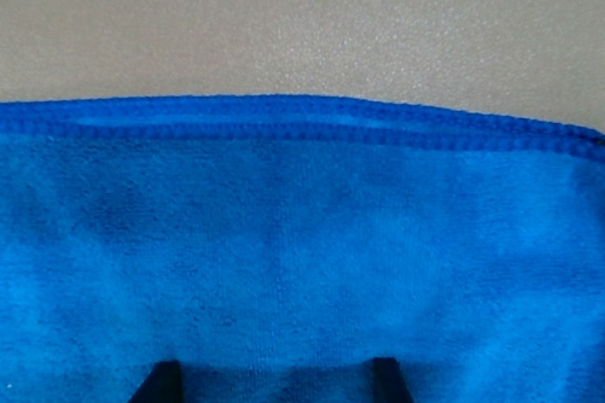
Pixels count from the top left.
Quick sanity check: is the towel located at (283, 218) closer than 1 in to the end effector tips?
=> no
